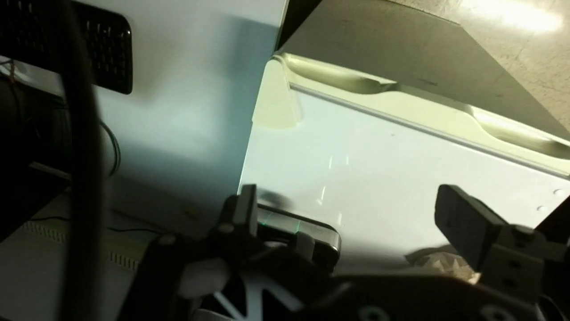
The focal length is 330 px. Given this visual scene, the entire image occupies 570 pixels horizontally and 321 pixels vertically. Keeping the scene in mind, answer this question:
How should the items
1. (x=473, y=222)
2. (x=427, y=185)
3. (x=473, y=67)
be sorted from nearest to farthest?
(x=473, y=222), (x=427, y=185), (x=473, y=67)

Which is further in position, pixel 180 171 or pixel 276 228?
pixel 180 171

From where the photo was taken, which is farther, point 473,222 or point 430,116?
point 430,116

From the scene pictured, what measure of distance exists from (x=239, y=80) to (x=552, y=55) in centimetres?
121.2

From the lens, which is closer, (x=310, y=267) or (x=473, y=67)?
(x=310, y=267)

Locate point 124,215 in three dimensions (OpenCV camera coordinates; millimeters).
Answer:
(-491, 163, 994)

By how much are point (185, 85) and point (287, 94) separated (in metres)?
0.313

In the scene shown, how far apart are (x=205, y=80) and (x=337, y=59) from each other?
30.4cm

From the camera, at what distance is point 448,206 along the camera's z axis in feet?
0.489

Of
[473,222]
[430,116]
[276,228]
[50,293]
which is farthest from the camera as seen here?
[50,293]

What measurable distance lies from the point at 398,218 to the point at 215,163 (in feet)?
1.462

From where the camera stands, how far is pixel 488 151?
0.475 metres

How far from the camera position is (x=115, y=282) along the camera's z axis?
2.871 ft

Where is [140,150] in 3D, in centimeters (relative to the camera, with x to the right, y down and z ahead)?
(-37.3, -2.8, 84.0)

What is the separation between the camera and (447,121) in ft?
1.520

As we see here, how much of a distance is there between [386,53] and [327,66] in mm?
187

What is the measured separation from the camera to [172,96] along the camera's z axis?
0.727 metres

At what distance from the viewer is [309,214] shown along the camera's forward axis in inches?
24.41

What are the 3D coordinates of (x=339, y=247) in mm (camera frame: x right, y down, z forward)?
(97, 156, 596)

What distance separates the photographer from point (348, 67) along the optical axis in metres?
0.484

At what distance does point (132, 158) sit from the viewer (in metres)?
0.864

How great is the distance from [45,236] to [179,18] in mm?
735

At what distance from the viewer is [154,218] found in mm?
977
